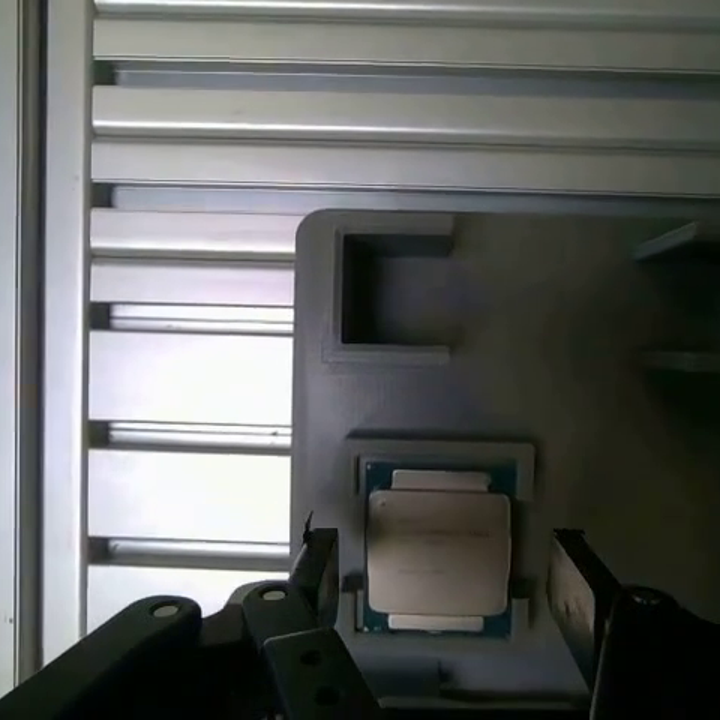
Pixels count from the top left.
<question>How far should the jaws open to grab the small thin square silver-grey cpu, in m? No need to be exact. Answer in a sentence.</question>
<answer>That'd be about 0.04 m.</answer>
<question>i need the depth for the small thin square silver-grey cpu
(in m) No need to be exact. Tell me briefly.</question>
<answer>Roughly 0.17 m.</answer>
